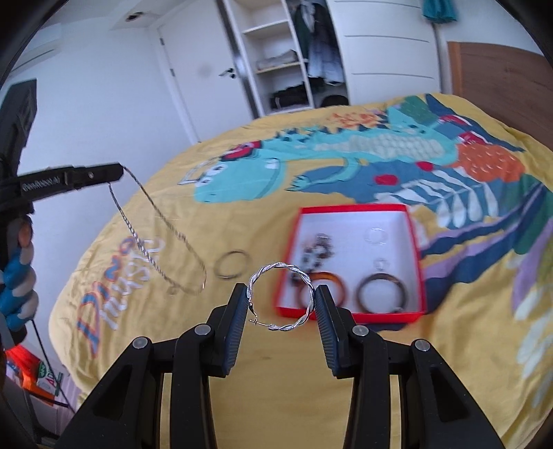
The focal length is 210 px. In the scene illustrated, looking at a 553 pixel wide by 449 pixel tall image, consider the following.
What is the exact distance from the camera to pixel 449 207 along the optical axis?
34.0 centimetres

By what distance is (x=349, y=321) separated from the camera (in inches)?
3.38

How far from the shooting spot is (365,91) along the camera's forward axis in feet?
3.776

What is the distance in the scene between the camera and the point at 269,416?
19.3cm

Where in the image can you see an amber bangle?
(333, 278)

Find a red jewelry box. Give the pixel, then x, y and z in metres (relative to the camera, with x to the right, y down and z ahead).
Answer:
(397, 253), at (0.192, 0.030, 0.316)

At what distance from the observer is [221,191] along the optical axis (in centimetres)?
61.6

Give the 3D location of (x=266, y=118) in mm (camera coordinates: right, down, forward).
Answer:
(-87, -676, 1098)

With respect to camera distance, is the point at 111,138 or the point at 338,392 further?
the point at 111,138

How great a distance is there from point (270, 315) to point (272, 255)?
0.396ft

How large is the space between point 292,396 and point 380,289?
0.194 m

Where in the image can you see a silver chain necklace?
[152, 242]

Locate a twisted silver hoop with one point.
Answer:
[276, 268]

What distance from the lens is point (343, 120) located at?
0.847 meters

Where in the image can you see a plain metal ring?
[232, 264]

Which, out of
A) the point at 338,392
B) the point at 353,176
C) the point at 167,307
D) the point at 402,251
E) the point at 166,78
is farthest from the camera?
the point at 166,78

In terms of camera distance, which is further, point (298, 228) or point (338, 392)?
point (298, 228)

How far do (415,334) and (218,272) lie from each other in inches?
13.84

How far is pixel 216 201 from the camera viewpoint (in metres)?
0.582

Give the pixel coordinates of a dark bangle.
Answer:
[382,277]

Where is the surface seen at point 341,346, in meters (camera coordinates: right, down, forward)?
(0.023, 0.042, 0.071)

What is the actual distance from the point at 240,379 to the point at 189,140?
266.0cm

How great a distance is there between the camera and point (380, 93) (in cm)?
113.1
